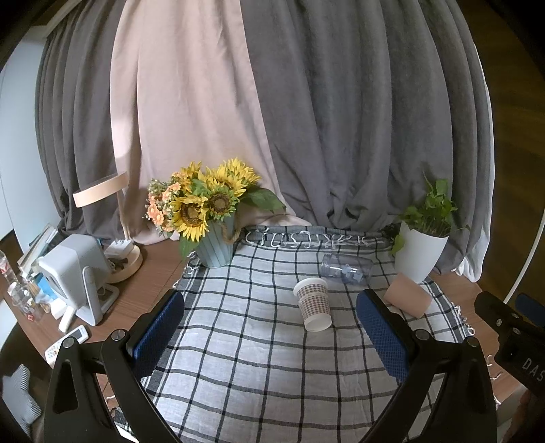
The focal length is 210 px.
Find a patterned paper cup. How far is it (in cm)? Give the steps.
Location: (311, 291)
Edge pixels: (299, 306), (328, 302)
Size in pixels = sqrt((328 - 299)^2 + (306 - 302)^2) = 29 px
True size: about 5.6 cm
Distance from the camera = focal length * true size / size in pixels = 210 * 5.6 / 29 = 40.6 cm
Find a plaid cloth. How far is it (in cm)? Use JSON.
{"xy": [241, 371], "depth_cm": 30.5}
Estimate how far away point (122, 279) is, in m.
0.500
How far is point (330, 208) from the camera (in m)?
0.603
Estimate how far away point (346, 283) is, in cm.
47.8
